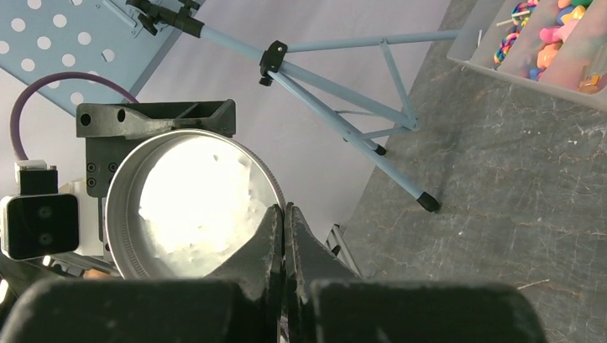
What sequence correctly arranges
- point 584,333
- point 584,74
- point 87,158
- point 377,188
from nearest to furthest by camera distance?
point 87,158, point 584,333, point 584,74, point 377,188

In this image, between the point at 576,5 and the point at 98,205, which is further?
the point at 576,5

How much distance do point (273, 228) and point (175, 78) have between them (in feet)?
2.490

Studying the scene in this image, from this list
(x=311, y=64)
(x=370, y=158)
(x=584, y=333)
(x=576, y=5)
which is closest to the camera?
(x=584, y=333)

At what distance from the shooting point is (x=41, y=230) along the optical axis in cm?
23.3

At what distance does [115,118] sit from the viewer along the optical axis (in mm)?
213

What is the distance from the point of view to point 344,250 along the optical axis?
29.71 inches

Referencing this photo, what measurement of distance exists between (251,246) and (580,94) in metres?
0.298

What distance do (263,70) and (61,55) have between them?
32.1 cm

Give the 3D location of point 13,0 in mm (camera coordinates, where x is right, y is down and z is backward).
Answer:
(-441, -260, -529)

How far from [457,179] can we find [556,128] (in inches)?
5.52

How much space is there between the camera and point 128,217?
0.533 feet

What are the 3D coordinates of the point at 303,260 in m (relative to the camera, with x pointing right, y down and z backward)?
(0.000, 0.021, -0.087)

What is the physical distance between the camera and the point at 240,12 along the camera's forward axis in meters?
0.772

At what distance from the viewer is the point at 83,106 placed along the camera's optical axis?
0.220 m

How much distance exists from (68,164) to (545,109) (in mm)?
899

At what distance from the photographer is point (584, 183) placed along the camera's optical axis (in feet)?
0.994

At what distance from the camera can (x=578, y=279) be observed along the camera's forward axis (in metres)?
0.277

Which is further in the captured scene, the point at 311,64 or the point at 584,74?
the point at 311,64

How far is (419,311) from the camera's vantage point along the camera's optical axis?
3.2 cm

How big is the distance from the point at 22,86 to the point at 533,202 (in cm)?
97.1

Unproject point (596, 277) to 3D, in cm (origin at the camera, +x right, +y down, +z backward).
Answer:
(20.9, 7.6, -26.6)

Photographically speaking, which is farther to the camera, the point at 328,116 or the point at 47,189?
the point at 328,116
